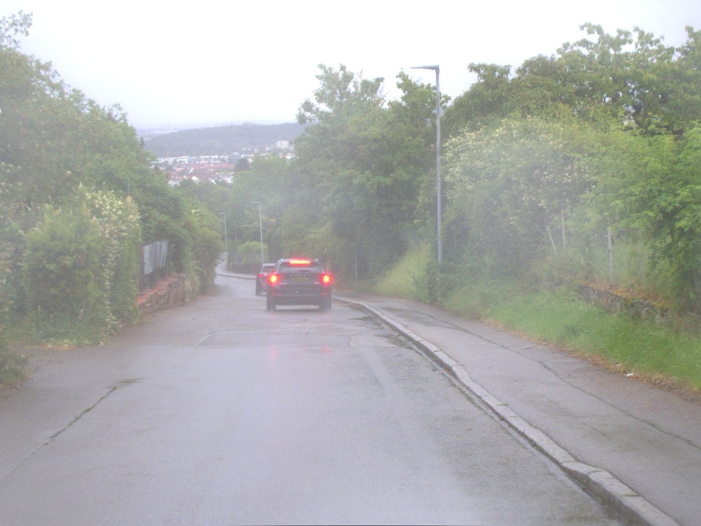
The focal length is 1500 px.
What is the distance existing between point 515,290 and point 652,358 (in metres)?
12.2

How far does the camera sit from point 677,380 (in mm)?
15333

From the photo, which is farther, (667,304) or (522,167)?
(522,167)

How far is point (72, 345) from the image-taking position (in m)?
23.1

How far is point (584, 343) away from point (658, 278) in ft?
4.52

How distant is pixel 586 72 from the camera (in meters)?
37.8

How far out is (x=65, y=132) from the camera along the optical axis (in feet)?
49.4

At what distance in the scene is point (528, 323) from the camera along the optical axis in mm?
24552

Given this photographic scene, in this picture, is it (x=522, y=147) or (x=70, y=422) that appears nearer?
(x=70, y=422)

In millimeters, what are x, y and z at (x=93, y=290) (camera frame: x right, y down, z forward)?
(-4092, 432, 23880)

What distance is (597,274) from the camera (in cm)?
2407

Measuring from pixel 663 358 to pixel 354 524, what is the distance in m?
8.46

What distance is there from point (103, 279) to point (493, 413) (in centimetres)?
1122

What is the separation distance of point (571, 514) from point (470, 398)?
22.2 ft

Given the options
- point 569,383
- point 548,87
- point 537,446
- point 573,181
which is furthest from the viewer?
point 548,87

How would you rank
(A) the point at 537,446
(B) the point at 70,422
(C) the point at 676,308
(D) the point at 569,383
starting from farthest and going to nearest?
(C) the point at 676,308, (D) the point at 569,383, (B) the point at 70,422, (A) the point at 537,446

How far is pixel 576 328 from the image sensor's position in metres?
21.4

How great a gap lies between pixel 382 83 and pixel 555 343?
45.6 metres

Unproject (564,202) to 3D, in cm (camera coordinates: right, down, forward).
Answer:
(398, -112, 2800)

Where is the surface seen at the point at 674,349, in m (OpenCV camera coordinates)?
(3.54, 0.94, 16.40)

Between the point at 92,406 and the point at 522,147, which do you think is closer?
the point at 92,406

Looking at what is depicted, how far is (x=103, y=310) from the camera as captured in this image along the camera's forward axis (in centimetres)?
2432

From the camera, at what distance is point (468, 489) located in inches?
387
